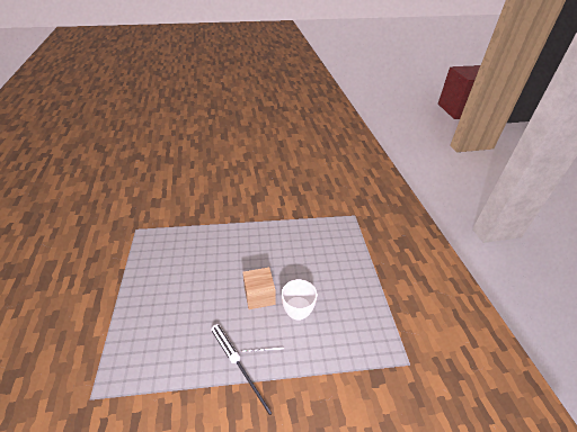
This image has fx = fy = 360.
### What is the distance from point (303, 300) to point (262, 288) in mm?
72

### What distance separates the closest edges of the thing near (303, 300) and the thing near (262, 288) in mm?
11

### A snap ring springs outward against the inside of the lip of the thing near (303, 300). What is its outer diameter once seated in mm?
48

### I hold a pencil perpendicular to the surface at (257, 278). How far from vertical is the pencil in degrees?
0

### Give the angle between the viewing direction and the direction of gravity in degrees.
47

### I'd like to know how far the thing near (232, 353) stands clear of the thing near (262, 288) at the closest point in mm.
49

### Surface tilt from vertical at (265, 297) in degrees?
0

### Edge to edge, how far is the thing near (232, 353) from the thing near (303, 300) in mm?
88

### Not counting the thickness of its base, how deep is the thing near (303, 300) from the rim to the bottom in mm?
35

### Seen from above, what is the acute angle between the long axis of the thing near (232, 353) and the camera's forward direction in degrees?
38

